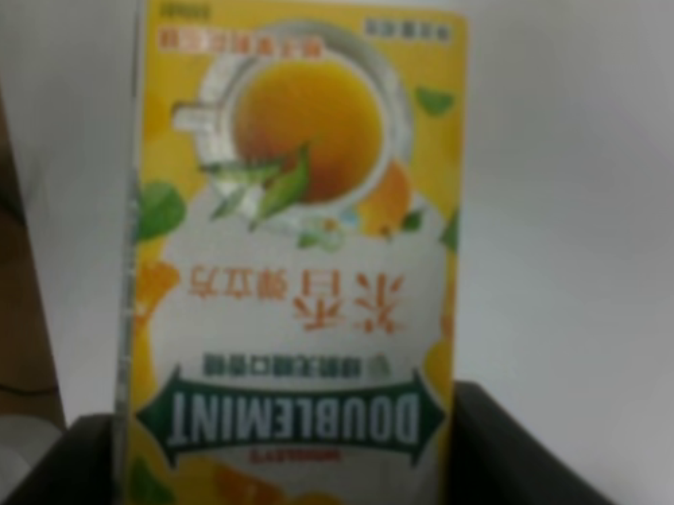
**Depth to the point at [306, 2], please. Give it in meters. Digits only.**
0.105

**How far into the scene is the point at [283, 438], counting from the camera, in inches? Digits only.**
4.0

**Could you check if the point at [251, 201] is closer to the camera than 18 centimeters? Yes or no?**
yes

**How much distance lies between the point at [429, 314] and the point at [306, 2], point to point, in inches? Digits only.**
1.7

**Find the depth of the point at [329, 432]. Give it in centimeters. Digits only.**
10.3

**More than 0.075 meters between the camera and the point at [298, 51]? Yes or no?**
yes

